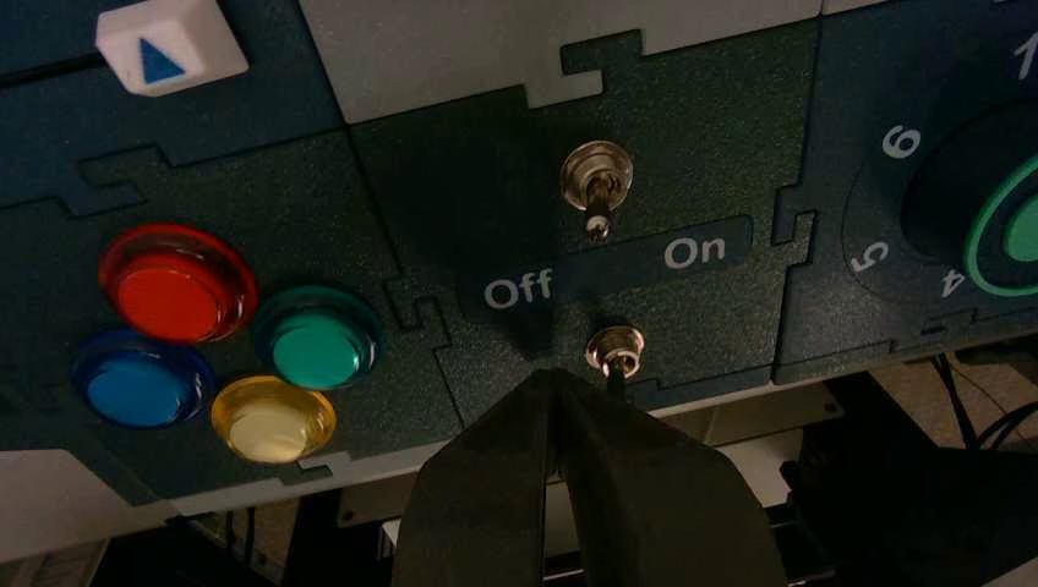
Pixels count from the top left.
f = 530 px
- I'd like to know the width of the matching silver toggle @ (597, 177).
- 1.6cm
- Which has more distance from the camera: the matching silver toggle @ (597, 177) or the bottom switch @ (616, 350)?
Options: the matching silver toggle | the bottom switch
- the bottom switch
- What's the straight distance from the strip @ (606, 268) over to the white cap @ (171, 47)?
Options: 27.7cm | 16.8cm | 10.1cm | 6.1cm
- 10.1cm
